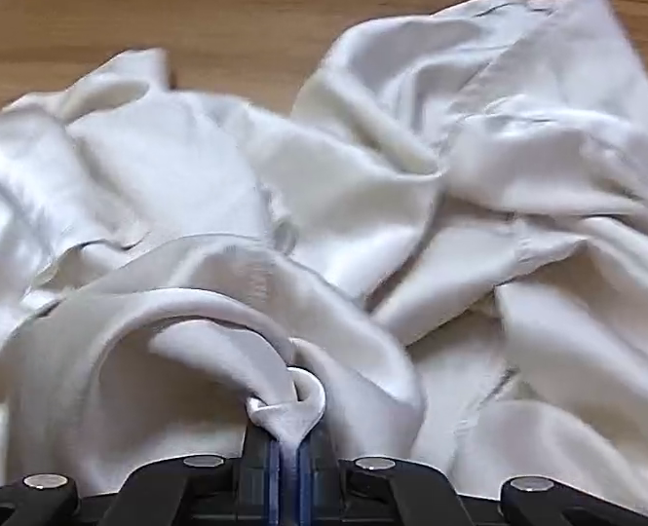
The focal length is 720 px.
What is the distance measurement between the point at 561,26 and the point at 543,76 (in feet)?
0.11

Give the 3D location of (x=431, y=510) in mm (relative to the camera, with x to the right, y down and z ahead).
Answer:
(13, 29, 82)

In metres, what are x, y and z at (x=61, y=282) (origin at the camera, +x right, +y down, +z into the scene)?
(-0.115, 0.009, 0.311)

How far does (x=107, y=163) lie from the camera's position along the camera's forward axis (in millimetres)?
325

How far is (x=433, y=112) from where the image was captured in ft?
1.18

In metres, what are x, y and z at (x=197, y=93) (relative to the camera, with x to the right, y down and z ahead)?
(-0.066, -0.090, 0.378)

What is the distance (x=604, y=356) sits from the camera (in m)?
0.24

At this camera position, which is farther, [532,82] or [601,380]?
[532,82]

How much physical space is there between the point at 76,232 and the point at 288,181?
0.10 meters

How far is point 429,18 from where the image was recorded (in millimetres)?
389

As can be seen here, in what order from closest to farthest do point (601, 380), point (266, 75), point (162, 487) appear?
point (162, 487) → point (601, 380) → point (266, 75)

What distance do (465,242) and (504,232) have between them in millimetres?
27

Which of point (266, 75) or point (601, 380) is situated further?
point (266, 75)

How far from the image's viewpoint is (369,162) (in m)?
0.32

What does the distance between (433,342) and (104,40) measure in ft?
0.98

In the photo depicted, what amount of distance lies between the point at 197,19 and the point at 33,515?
41.5cm

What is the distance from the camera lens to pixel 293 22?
429 mm

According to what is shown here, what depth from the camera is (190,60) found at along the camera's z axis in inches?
16.80

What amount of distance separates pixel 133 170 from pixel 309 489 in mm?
245

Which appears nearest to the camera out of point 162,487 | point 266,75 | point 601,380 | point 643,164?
point 162,487

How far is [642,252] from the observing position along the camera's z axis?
29.5cm

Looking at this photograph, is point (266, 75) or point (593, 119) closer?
point (593, 119)

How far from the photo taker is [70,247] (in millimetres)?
305
